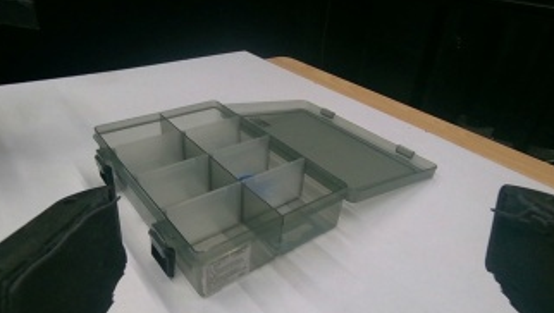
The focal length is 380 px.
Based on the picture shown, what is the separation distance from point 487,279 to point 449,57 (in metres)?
1.437

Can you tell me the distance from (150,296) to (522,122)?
1722 mm

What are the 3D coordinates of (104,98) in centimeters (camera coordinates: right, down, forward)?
(-23.1, -7.7, 49.6)

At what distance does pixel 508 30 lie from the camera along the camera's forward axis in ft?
4.714

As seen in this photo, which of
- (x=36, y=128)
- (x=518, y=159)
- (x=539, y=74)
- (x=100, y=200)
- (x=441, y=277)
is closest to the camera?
(x=100, y=200)

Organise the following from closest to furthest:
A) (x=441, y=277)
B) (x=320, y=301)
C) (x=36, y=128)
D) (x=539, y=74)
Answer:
(x=320, y=301), (x=441, y=277), (x=36, y=128), (x=539, y=74)

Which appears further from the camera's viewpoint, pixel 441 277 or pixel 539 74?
pixel 539 74

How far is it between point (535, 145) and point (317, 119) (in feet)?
4.962

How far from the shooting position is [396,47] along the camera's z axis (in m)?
1.519

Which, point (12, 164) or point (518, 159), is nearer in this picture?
point (12, 164)

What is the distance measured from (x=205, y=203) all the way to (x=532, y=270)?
0.216 meters

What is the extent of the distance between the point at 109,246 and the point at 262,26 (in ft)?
4.035

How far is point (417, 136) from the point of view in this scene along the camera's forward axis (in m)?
0.463

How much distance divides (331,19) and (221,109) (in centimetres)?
129.5

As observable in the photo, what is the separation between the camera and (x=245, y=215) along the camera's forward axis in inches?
11.41

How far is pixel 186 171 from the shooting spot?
0.302 meters

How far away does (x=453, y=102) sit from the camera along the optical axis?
159.8 cm

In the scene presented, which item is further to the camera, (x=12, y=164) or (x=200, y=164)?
(x=12, y=164)

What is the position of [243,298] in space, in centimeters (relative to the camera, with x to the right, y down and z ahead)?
(-2.2, 9.2, 23.8)

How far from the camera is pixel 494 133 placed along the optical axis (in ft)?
5.310

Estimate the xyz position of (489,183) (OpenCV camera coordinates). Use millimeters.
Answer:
(218, 28, 386)

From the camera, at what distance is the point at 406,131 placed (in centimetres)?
47.3

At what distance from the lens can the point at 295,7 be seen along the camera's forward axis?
1339mm
